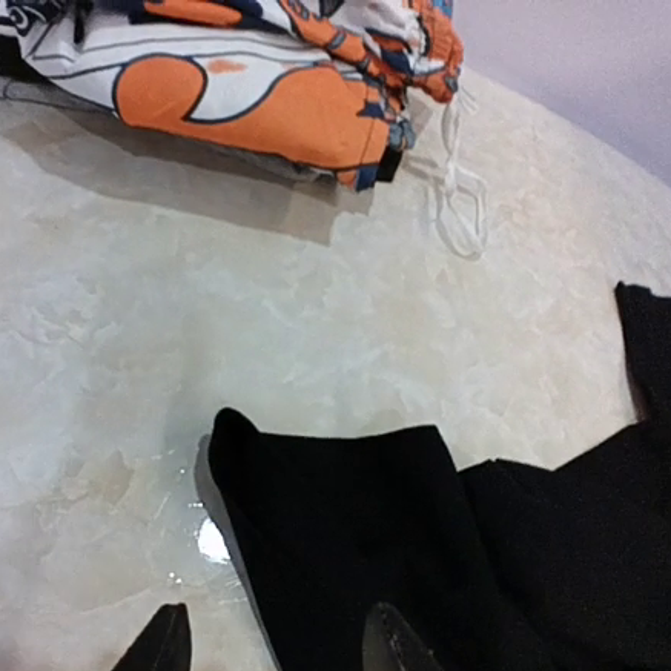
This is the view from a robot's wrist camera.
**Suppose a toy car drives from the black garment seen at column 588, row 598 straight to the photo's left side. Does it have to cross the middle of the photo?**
yes

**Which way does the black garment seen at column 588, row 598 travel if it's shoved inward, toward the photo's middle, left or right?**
left

